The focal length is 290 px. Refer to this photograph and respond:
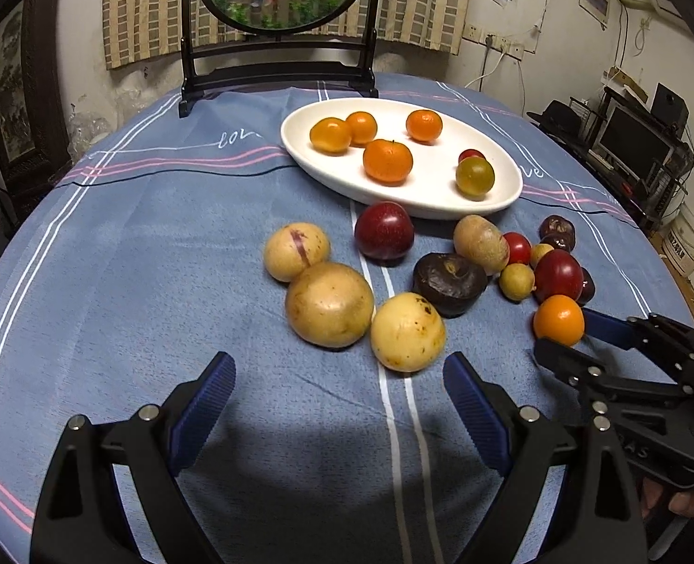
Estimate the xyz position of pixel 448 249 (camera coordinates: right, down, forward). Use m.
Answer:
(0.076, -0.025, 0.207)

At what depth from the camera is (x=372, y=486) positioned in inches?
4.04

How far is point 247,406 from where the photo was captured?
0.12 m

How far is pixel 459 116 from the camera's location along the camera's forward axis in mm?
419

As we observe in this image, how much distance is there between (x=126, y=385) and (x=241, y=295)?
89mm

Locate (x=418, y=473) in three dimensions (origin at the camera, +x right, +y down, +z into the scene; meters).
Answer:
(0.033, 0.087, 0.107)

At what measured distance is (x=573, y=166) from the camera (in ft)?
1.25

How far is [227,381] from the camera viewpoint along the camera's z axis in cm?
10.2

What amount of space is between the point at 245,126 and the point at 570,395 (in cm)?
41.0

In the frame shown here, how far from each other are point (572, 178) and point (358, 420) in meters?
0.48

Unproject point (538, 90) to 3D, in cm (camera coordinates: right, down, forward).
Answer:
(97.3, -94.6, 95.6)

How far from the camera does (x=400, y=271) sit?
18.9cm

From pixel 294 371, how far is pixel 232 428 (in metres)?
0.04

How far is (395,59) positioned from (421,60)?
0.375ft

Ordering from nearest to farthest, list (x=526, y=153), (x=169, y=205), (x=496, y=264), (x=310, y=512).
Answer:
(x=310, y=512), (x=496, y=264), (x=169, y=205), (x=526, y=153)

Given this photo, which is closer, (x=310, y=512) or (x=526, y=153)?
(x=310, y=512)

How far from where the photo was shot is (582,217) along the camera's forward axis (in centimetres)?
27.1

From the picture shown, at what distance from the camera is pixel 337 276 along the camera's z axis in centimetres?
14.1

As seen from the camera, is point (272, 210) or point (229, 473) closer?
point (229, 473)

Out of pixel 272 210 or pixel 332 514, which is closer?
pixel 332 514

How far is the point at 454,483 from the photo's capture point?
102 millimetres

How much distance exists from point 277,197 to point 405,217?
10.9 centimetres

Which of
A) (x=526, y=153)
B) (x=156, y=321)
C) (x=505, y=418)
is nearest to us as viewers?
(x=505, y=418)
